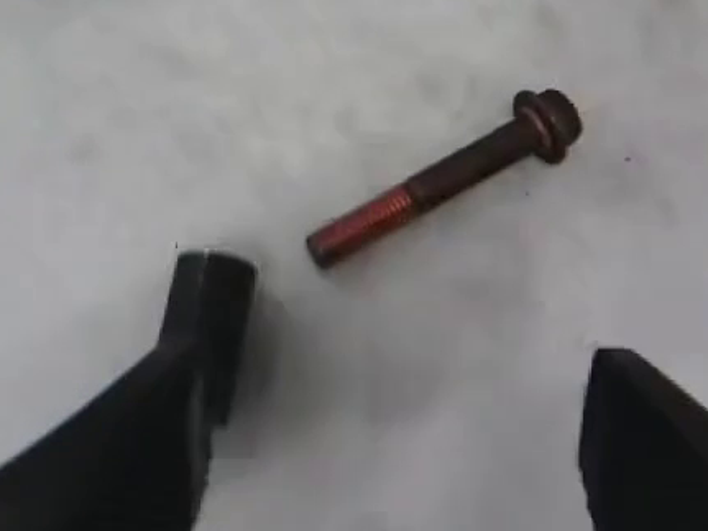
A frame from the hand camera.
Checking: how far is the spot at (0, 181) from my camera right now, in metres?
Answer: Maybe 0.189 m.
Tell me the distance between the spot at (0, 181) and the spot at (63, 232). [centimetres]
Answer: Around 1.9 cm, point to point.
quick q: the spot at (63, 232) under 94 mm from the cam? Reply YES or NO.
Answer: NO
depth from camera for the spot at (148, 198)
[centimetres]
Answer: That's 19.2 cm.
